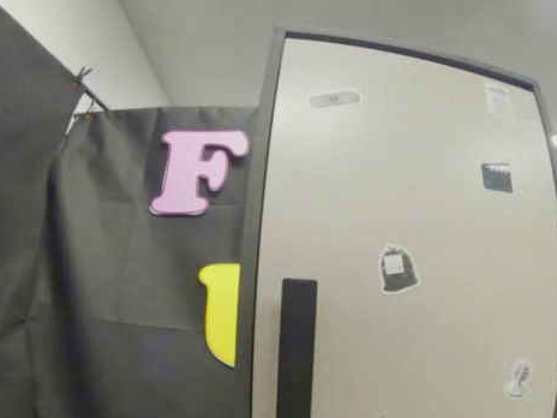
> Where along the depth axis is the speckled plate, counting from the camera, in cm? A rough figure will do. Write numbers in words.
not in this picture
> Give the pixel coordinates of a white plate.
no white plate in this image
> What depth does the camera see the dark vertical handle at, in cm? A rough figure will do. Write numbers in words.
thirty-six centimetres
